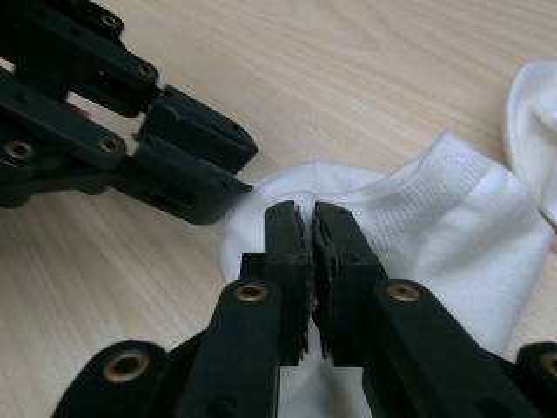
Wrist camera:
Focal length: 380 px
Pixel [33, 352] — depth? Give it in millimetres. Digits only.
139
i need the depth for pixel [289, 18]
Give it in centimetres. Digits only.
21.7
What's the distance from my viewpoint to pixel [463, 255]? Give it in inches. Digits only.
3.8
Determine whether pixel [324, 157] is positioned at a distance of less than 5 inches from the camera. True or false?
False
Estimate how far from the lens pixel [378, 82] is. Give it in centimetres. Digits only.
18.3
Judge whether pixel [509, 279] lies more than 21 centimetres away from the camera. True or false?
False
